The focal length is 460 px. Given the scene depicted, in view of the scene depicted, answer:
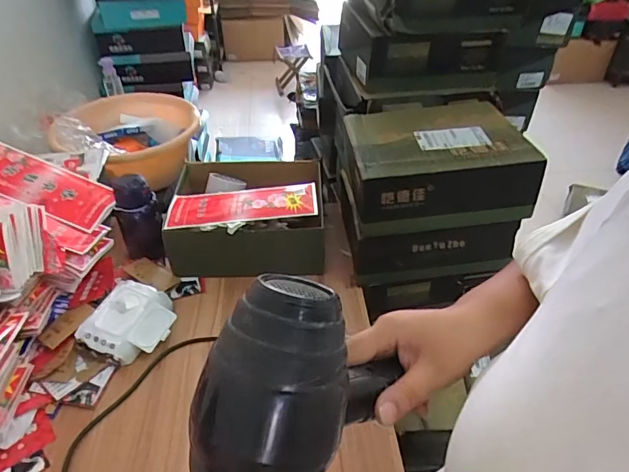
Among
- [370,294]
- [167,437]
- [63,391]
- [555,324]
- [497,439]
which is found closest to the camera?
[497,439]

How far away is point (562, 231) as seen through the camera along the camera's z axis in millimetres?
386

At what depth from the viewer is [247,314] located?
24.4 centimetres

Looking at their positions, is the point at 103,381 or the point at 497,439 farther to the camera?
the point at 103,381

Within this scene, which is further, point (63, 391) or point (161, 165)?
point (161, 165)

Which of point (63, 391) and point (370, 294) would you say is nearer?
point (63, 391)

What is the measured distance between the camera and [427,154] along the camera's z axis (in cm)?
83.0

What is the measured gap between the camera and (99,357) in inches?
31.83

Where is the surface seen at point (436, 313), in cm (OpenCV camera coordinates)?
(9.4, 5.9, 35.1)

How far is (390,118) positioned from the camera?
978 mm

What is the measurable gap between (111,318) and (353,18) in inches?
32.14

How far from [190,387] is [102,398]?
0.150 m

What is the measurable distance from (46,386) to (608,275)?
0.829m

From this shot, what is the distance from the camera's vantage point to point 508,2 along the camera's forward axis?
95.1 cm

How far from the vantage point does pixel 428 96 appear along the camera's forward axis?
3.496 feet

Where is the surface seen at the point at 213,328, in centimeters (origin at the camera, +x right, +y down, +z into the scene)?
(-19.2, 17.6, 86.6)

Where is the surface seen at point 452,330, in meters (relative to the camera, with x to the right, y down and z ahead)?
(0.104, 0.071, 0.344)

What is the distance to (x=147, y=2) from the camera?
5.650ft

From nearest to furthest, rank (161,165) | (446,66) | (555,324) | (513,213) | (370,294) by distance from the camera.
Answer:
(555,324)
(513,213)
(370,294)
(446,66)
(161,165)

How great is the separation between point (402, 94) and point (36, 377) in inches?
36.11

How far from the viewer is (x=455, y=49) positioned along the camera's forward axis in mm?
1014

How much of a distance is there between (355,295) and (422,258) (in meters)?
0.151

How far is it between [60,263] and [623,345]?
2.830ft
